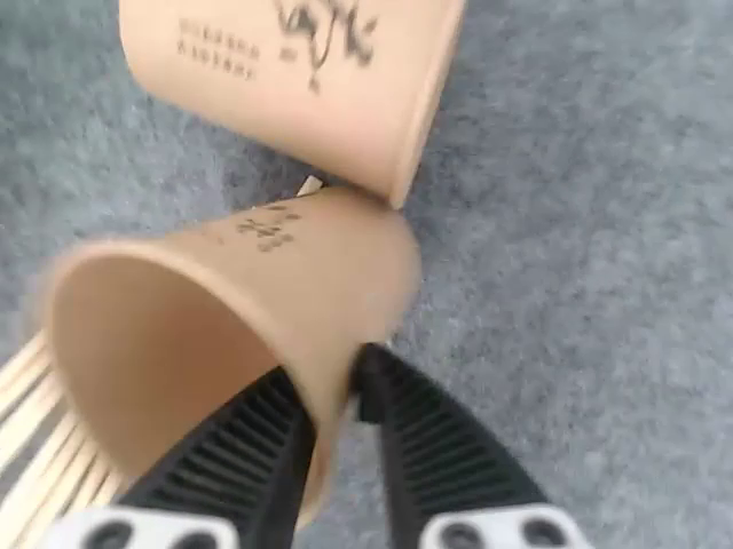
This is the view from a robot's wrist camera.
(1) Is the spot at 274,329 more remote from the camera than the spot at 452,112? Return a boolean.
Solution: false
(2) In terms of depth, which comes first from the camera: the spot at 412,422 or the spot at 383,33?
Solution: the spot at 412,422
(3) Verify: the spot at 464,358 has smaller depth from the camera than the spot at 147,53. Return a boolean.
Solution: false
